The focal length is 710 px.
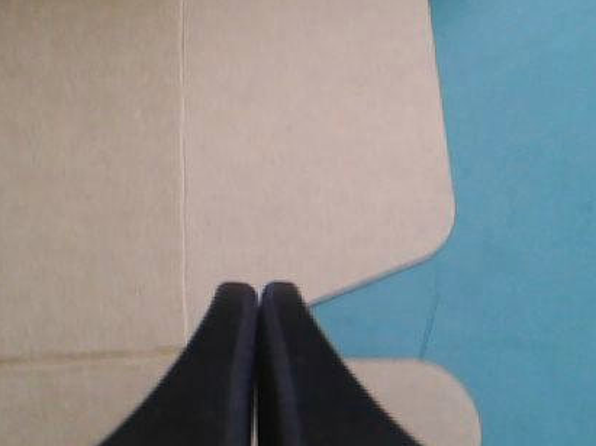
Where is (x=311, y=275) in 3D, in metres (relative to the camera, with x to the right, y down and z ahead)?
(0.004, 0.018, 0.257)

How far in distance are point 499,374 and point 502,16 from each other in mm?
135

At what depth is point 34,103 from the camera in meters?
0.27

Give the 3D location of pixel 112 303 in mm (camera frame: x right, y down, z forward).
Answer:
(-66, 28, 255)

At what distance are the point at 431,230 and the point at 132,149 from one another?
0.375 ft

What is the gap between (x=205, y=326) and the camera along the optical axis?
0.10 m

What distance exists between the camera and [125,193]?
26.4cm

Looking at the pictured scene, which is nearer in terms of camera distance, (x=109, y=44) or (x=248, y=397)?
(x=248, y=397)

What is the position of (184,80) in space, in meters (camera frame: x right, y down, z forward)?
(-0.044, -0.056, 0.275)

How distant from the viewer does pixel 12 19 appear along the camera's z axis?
283 millimetres

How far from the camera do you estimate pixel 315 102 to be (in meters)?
0.27

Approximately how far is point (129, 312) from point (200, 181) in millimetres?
53

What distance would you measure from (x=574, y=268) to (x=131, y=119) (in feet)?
0.56

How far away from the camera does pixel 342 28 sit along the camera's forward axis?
281 mm

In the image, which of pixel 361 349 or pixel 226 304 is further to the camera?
pixel 361 349

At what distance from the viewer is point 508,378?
252mm

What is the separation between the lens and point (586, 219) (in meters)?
0.26

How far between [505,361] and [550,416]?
0.02 meters

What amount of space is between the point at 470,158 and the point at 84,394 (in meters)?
0.16

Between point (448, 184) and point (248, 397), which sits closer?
point (248, 397)

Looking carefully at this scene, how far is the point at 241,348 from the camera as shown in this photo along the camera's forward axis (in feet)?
0.32
